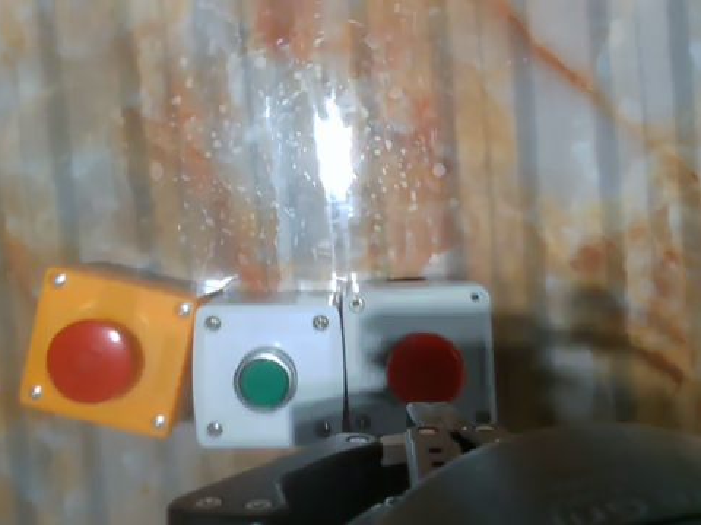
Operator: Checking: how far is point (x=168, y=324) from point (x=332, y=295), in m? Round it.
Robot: I get 0.10 m.
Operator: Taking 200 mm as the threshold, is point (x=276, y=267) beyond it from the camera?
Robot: Yes.
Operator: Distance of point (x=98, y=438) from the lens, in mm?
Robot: I'd estimate 395 mm.
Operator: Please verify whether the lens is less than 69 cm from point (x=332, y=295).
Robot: Yes.
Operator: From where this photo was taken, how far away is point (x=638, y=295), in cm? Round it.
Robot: Maybe 39 cm.
